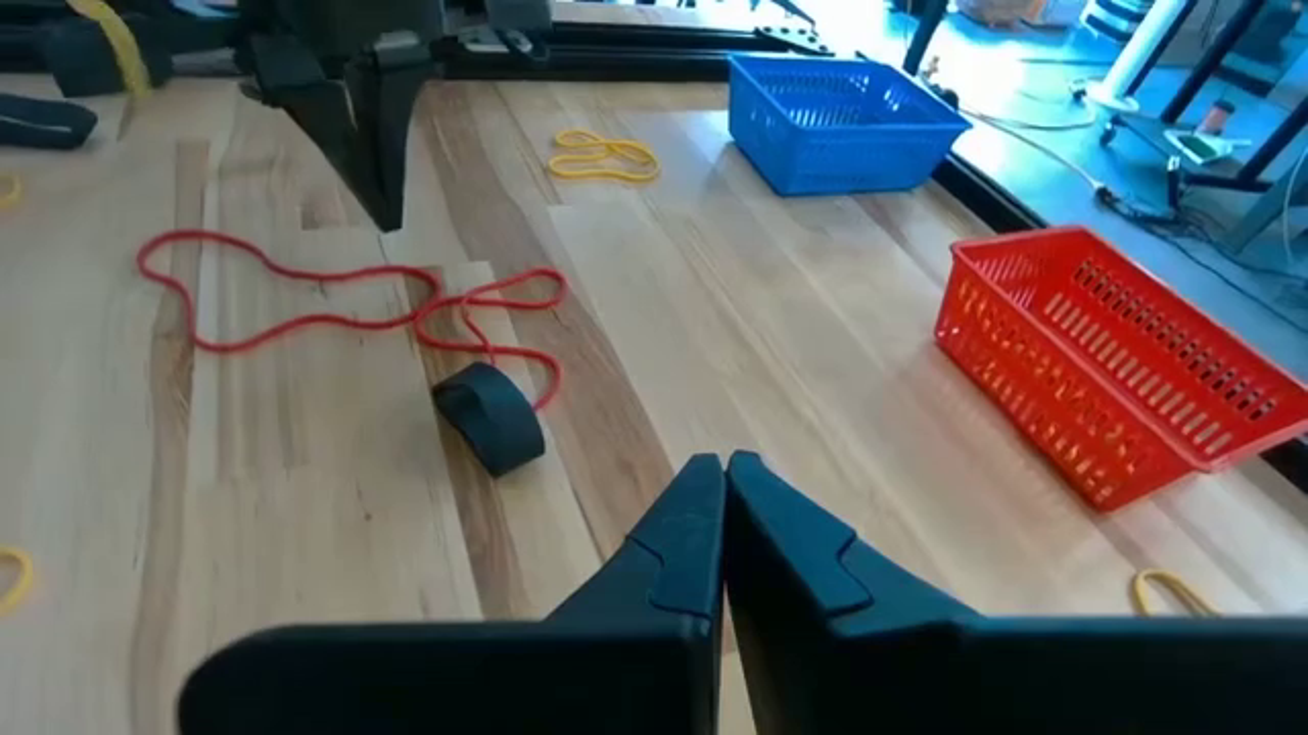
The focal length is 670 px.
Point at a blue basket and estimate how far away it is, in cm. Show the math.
Location: (843, 131)
Endpoints: (730, 125), (969, 125)
Apparent span = 969 - 730 = 239 px
Real span ≈ 16.7 cm
Depth = focal length · real span / apparent span = 670 · 16.7 / 239 = 46.8 cm
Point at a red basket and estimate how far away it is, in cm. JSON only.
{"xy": [1078, 376], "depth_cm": 29.3}
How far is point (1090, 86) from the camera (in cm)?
356.0
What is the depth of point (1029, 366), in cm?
31.7
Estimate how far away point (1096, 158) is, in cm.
301.5
